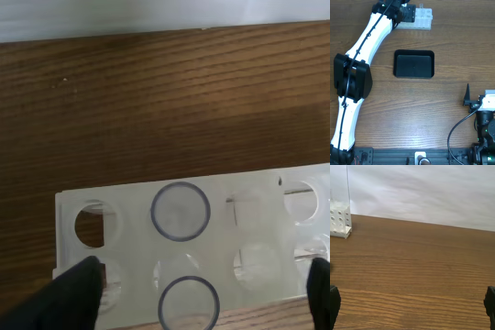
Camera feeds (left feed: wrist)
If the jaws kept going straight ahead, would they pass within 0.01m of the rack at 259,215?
No.
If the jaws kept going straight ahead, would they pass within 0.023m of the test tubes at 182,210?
Yes.
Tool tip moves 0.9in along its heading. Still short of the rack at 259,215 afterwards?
Yes.
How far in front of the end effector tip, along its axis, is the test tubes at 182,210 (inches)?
Roughly 1.2in.
